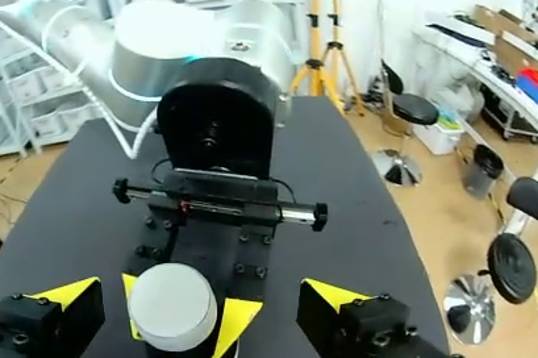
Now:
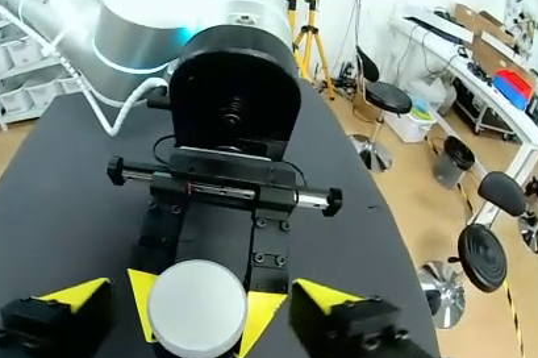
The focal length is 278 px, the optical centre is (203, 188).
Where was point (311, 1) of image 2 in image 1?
[334, 17]
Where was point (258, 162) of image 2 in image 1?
[244, 181]
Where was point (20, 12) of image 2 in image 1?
[43, 44]
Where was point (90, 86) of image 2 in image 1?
[110, 112]
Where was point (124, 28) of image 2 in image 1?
[135, 59]
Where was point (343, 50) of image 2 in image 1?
[370, 64]
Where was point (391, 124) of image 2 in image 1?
[420, 136]
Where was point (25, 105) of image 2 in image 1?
[59, 129]
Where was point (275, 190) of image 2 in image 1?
[258, 206]
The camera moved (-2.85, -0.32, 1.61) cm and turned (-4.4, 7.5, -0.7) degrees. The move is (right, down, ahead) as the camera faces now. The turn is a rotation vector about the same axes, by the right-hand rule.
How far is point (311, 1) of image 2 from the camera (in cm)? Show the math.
Match in image 1: (334, 17)
Lens distortion: too large to triangulate
Depth: about 143.9 cm
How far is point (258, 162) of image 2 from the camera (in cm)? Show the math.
Match in image 1: (244, 181)
Lens distortion: small
With the camera's turn undone = (244, 181) rotated by (4.4, -7.5, 0.7) degrees = (208, 160)
Parallax in x = 208 - 258 = -50 px
Pixels from centre = 208 - 203 = 5 px
Depth = (focal length * move right - pixels from centre * move ahead) / parallax = (278 * (-2.85) - 5 * 1.61) / (-50) = (-792.3 - 8.05) / (-50) = -800.35 / (-50) = 16.0 cm
